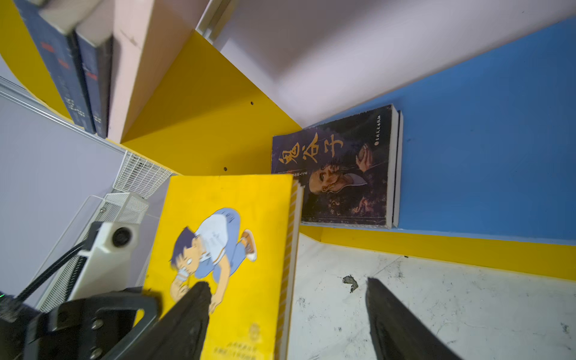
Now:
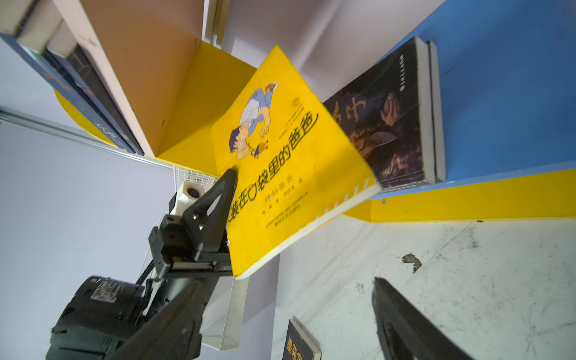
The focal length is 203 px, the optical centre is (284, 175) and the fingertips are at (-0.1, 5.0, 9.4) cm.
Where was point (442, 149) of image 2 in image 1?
[398, 200]
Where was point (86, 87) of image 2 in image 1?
[94, 73]
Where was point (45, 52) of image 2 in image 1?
[71, 33]
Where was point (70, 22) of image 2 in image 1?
[120, 18]
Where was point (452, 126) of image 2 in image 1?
[407, 184]
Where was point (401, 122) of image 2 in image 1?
[372, 171]
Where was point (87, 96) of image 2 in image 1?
[85, 78]
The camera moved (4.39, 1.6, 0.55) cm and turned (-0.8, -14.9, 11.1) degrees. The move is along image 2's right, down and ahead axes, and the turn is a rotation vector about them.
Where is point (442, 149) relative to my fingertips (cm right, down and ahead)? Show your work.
In image 1: (398, 200)
Lens distortion: small
Corrected for the turn = (398, 200) rotated by (0.8, 14.9, -11.1) degrees = (484, 169)
Disparity in x = 484 − 442 = 42 px
Pixels from centre = 484 − 284 = 200 px
Depth = (focal length × move right − pixels from centre × move ahead) / disparity = (203 × 4.39 − 200 × 0.55) / 42 = (891.17 − 110) / 42 = 781.17 / 42 = 18.6 cm
Right of the camera ≈ 14.6 cm
Down from the camera ≈ -2.2 cm
Offset = (right, down, depth) − fingertips = (14.6, -2.2, 18.6) − (-0.1, 5.0, 9.4) = (14.7, -7.2, 9.2) cm
Between the fingers? no
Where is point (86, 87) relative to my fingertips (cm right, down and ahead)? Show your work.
In image 1: (94, 73)
Lens distortion: small
Corrected for the turn = (94, 73) rotated by (0.8, 14.9, -11.1) degrees = (162, 116)
Disparity in x = 162 − 86 = 76 px
Pixels from centre = 162 − 284 = -122 px
Depth = (focal length × move right − pixels from centre × move ahead) / disparity = (203 × 4.39 − (-122) × 0.55) / 76 = (891.17 − (-67.1)) / 76 = 958.27 / 76 = 12.6 cm
Right of the camera ≈ -12.3 cm
Down from the camera ≈ -5.1 cm
Offset = (right, down, depth) − fingertips = (-12.3, -5.1, 12.6) − (-0.1, 5.0, 9.4) = (-12.2, -10.1, 3.2) cm
Between the fingers? no
